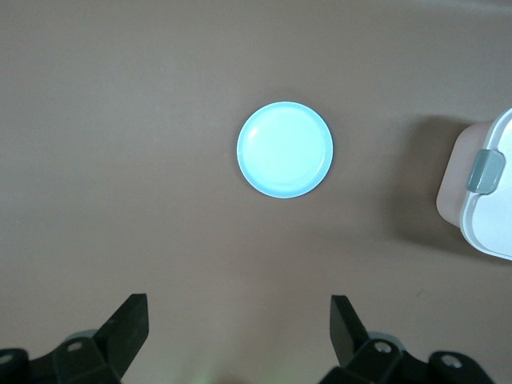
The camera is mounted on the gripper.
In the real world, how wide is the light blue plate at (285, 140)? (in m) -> 0.186 m
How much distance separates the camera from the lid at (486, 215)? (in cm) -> 46.6 cm
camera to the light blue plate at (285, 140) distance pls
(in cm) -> 60.9 cm
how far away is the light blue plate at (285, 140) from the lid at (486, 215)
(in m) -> 0.354 m
